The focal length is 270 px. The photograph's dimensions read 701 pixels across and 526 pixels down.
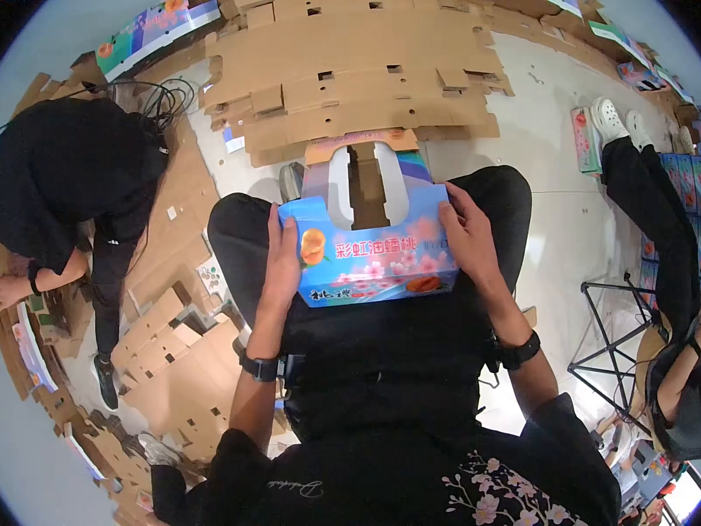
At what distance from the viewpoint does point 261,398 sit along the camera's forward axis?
0.345 metres

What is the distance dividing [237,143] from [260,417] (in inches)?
26.87

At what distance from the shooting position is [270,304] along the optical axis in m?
0.359

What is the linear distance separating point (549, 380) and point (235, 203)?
64.2 cm

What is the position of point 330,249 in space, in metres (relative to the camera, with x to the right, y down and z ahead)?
(-0.028, -0.019, 0.388)

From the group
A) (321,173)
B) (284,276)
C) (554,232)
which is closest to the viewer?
(284,276)

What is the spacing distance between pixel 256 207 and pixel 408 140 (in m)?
0.340

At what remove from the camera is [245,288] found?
1.585ft

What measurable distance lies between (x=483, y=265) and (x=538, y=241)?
0.613 meters

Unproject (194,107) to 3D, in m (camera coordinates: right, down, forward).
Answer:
(-0.492, -0.503, 0.645)

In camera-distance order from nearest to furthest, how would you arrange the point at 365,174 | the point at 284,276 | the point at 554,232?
the point at 284,276 < the point at 365,174 < the point at 554,232

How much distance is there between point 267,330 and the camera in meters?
0.355

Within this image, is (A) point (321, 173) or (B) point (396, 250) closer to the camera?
(B) point (396, 250)

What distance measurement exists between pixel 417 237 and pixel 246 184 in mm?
535

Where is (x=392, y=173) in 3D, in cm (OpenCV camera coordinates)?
(7.8, -17.0, 48.6)

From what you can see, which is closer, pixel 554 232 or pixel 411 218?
pixel 411 218

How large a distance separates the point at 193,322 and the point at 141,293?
25.8 centimetres

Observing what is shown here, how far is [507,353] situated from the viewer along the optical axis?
12.86 inches

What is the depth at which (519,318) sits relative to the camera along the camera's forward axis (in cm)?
31.0

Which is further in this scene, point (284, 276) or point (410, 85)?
point (410, 85)

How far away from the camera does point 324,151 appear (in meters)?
0.557

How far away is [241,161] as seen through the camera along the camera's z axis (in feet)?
2.251

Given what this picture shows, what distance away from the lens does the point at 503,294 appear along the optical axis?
1.036 ft
